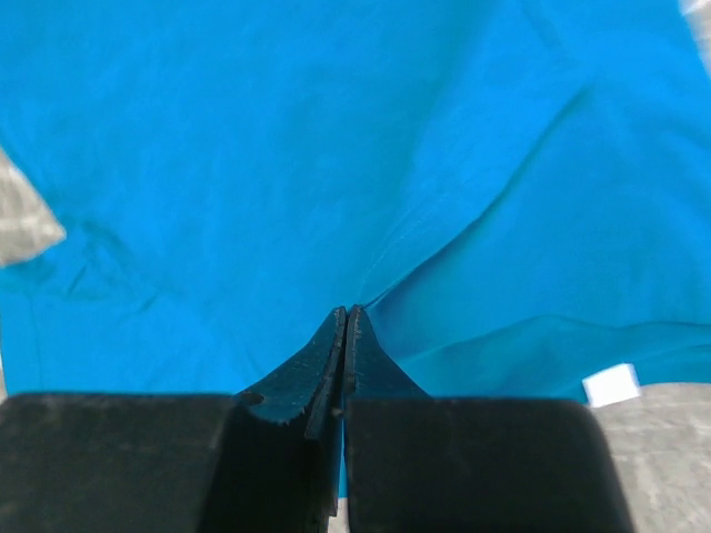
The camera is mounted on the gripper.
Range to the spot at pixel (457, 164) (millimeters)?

226 millimeters

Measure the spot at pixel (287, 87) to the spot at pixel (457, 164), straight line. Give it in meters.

0.095 meters

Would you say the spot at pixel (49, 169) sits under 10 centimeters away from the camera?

no

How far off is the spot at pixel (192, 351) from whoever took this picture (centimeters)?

25.6 centimeters

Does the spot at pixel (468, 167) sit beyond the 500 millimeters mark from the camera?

no

